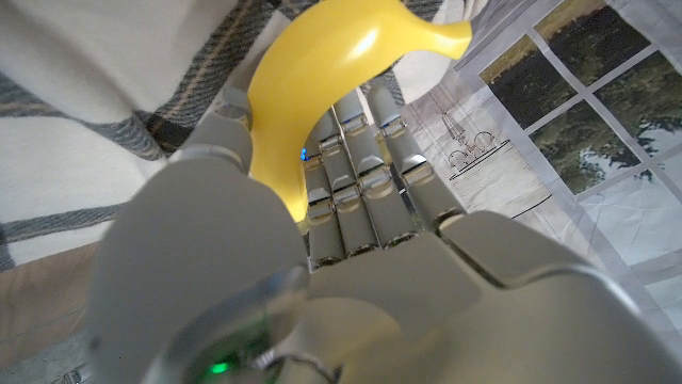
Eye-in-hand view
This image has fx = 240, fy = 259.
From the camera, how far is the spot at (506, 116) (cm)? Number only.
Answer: 41.1
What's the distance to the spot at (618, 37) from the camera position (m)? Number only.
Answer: 0.342
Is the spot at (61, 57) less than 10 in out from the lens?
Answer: Yes
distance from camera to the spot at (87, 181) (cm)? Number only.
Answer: 22.6
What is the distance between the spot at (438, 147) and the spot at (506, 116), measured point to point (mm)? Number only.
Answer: 116
